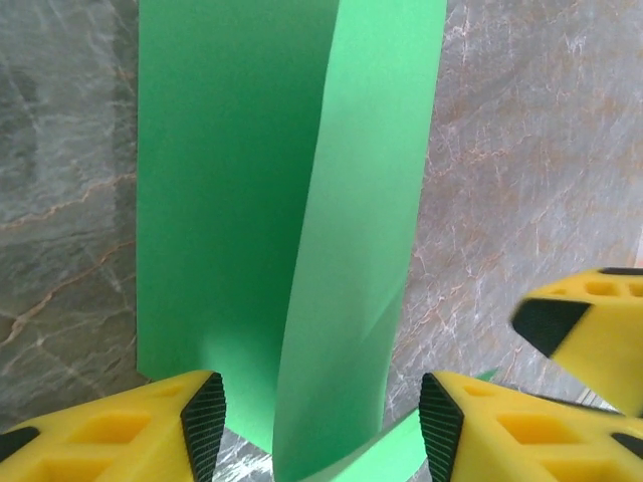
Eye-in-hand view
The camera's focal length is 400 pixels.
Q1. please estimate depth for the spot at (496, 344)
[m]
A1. 0.236

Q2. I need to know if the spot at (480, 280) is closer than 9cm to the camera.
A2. No

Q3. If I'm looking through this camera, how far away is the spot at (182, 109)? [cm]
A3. 7.5

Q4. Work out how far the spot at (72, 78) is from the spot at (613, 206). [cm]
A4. 43.8

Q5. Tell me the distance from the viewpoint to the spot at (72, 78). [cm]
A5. 7.0

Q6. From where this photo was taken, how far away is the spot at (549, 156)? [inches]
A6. 9.1

